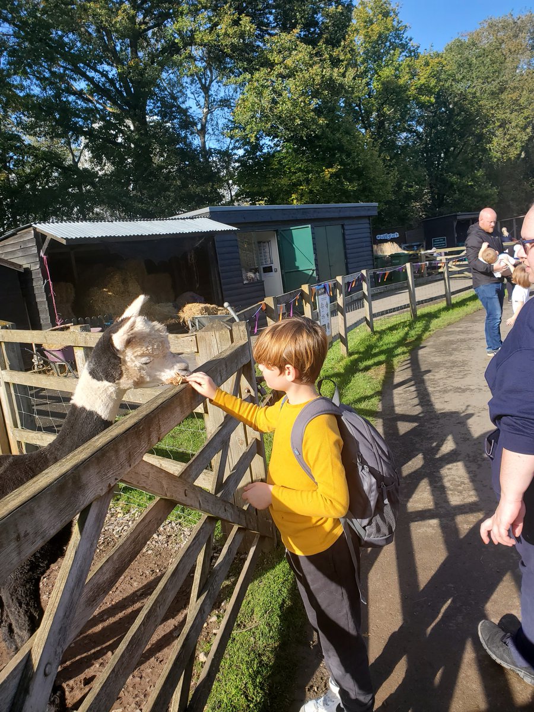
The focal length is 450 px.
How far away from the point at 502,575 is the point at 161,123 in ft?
103

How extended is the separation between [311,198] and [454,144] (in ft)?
65.1

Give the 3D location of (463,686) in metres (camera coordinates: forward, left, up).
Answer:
(2.09, -0.92, -1.54)

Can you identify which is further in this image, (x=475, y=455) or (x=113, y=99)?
(x=113, y=99)

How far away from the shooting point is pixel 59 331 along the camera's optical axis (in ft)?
12.7

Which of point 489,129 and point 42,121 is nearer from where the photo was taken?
point 42,121

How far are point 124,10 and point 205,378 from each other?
32216mm

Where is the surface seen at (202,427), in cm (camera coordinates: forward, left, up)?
(561, 81, -89)

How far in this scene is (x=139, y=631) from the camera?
62.7 inches

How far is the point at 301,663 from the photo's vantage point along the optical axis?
7.75ft

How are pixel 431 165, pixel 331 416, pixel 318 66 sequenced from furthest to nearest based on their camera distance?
pixel 431 165 > pixel 318 66 > pixel 331 416

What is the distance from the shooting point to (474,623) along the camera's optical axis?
244 cm

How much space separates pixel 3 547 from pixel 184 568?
1215 mm

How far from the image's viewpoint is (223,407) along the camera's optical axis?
86.2 inches

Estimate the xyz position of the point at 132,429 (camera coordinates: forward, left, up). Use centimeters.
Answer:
(141, 42, -23)

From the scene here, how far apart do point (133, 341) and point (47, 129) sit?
2902cm

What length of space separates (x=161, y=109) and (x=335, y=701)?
32703mm

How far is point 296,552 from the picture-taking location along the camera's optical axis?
1.89 m

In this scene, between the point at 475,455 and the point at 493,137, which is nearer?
the point at 475,455

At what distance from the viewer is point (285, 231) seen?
17016 millimetres

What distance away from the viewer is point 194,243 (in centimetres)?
1447

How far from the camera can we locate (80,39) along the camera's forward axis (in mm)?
25781

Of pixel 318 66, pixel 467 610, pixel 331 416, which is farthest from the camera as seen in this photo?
pixel 318 66
